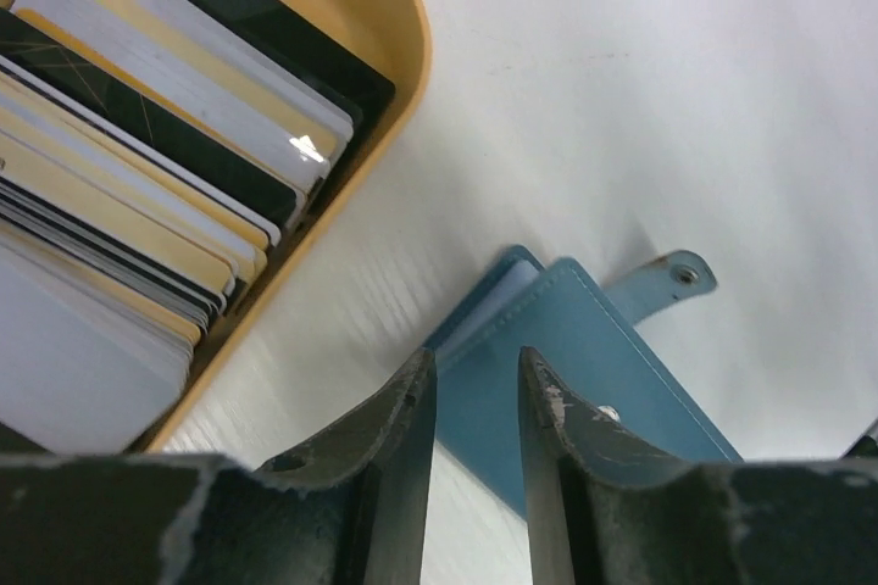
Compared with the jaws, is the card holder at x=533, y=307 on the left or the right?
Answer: right
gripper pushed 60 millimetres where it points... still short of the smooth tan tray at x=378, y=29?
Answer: yep
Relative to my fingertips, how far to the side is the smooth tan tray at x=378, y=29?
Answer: left by 3.3 centimetres
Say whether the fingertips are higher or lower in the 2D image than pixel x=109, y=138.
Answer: lower
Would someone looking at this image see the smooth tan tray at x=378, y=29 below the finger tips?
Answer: nope
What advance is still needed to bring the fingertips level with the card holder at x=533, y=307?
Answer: 2.2 centimetres
